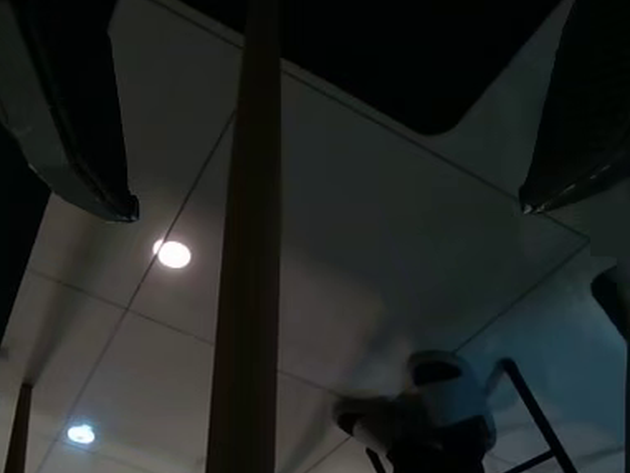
Question: Guess how far the spot at (250,243) is from the lens. Report lengths in centimeters. Format: JSON
Answer: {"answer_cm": 55}

Question: More than 20 centimeters between the camera and the spot at (602,88)? Format: JSON
Answer: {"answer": false}

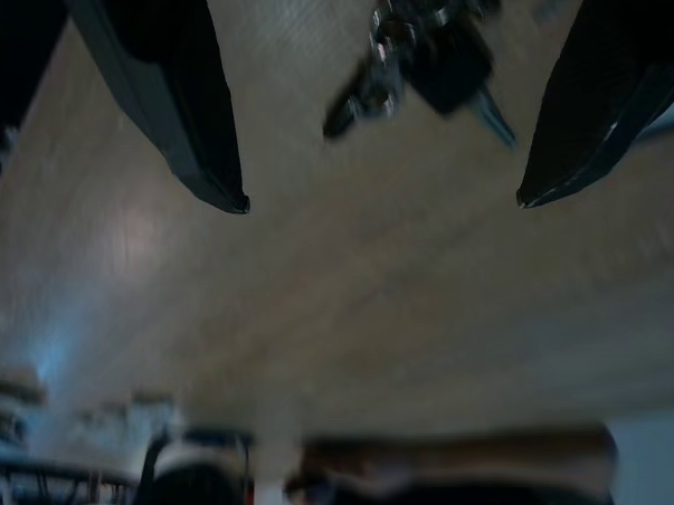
Question: Guess how far the spot at (236,246) is from the lens. Report lengths in centimeters. Format: JSON
Answer: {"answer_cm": 30}

Question: More than 4 centimeters between the camera and the spot at (610,110)? Format: JSON
Answer: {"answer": true}

